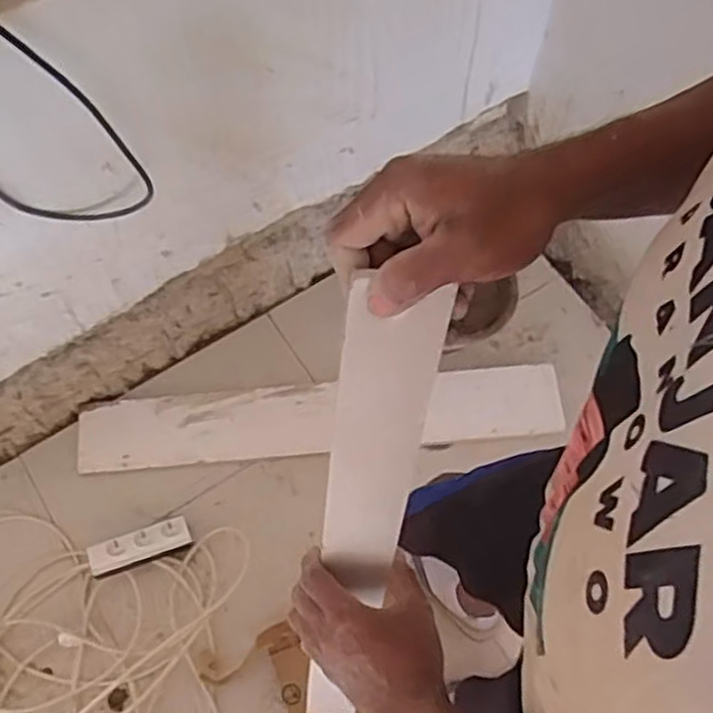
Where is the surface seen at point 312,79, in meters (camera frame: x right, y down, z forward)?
(-0.071, -0.439, 1.223)

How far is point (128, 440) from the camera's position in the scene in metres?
1.552

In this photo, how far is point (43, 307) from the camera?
127.9 centimetres

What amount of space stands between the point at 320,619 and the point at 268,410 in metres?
1.074

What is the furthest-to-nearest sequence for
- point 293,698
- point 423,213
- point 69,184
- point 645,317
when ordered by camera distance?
point 293,698, point 69,184, point 423,213, point 645,317

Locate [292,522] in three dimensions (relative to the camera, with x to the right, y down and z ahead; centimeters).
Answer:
(-13.2, 34.1, 149.6)

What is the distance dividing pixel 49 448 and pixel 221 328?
453 millimetres

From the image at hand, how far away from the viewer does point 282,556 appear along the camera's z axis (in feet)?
4.767

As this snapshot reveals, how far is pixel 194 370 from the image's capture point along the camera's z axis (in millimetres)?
1632

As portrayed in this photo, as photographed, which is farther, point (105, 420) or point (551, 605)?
point (105, 420)

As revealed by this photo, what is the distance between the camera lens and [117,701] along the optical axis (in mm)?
1324

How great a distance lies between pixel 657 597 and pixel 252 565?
1.296 metres

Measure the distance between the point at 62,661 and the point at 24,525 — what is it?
0.955 feet

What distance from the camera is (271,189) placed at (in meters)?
1.386

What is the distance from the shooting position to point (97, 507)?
4.892 feet

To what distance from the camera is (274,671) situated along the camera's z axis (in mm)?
1356

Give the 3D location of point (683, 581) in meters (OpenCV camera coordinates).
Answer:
(0.094, 0.064, 0.210)

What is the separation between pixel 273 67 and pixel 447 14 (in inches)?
13.04

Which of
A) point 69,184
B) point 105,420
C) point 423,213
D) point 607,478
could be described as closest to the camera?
point 607,478

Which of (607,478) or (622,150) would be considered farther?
(622,150)

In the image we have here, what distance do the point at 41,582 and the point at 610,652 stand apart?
4.657 feet

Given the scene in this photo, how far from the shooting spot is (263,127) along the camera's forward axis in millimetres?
1246

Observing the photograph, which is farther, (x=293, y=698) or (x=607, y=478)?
(x=293, y=698)
